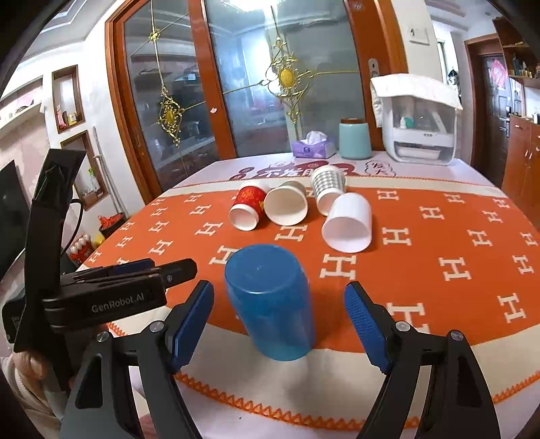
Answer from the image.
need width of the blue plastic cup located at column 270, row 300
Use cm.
5.6cm
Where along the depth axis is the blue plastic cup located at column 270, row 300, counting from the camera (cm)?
It's 12.7cm away.
